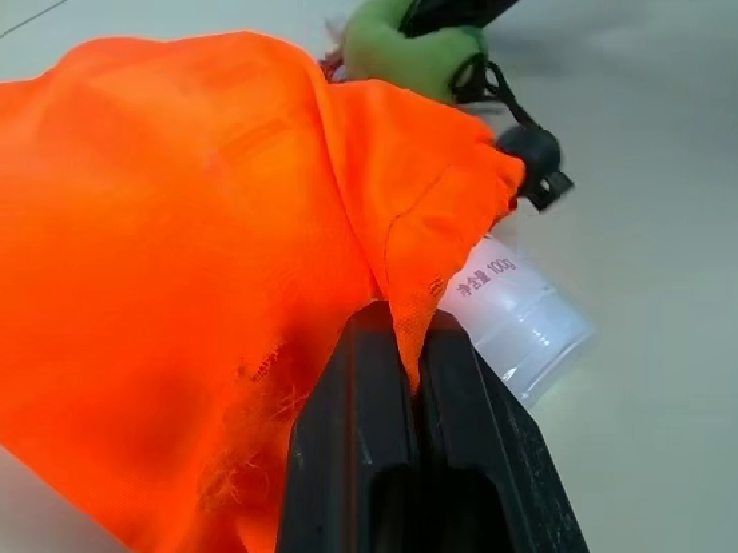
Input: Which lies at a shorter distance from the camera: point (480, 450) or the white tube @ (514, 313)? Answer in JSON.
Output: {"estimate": "point (480, 450)"}
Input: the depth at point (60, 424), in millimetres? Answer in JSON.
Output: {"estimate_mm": 108}
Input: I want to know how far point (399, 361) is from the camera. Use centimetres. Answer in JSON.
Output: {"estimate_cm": 7.3}
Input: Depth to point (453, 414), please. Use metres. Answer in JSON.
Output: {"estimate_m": 0.065}
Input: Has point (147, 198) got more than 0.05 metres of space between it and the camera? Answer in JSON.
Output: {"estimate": true}
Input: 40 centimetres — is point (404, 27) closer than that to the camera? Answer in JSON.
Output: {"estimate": true}
